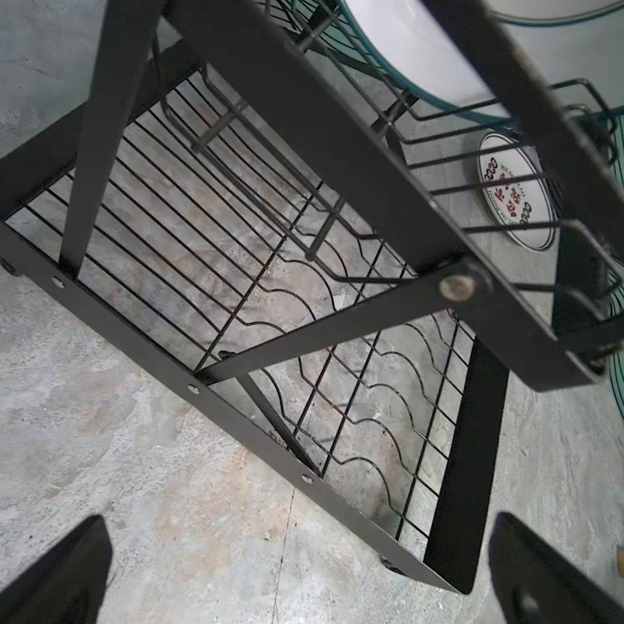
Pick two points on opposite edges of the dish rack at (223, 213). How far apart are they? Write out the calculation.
Physical span ~ 14.9 cm
Edge pixels: (104, 17), (575, 385)
Span in the image = sqrt((575 - 104)**2 + (385 - 17)**2) = 598 px
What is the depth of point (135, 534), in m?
0.256
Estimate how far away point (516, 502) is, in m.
0.455
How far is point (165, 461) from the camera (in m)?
0.277
